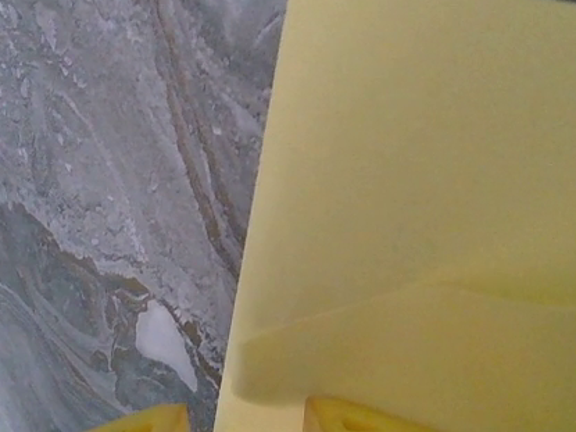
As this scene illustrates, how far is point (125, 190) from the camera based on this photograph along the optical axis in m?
0.12

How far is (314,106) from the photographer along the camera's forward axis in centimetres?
7.8

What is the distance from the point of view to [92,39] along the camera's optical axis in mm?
108

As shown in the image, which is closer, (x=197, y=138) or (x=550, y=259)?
(x=550, y=259)

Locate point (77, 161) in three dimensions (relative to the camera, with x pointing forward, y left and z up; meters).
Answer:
(0.124, 0.050, 0.013)

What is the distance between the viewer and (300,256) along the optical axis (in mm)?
87

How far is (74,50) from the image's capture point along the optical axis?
0.371 ft

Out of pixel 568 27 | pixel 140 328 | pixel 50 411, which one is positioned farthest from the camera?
pixel 50 411

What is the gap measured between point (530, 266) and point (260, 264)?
0.142 feet

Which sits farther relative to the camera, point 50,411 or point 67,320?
point 50,411

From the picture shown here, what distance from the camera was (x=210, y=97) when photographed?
3.60 inches

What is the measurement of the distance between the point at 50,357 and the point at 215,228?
0.10 meters

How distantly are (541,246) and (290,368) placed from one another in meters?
0.05

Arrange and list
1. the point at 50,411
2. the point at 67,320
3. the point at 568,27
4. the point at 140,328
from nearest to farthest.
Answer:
the point at 568,27
the point at 140,328
the point at 67,320
the point at 50,411

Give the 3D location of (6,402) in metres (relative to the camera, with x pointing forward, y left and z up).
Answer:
(0.205, 0.112, -0.074)

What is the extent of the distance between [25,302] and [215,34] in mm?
120

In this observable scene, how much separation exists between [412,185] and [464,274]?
0.01m

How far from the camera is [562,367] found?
6.6cm

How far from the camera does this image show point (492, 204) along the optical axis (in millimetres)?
66

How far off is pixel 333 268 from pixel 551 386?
1.26 inches

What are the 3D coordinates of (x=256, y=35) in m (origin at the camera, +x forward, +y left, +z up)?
(0.082, 0.005, 0.027)

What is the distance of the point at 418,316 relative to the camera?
0.08 meters

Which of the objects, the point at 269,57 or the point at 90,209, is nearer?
the point at 269,57
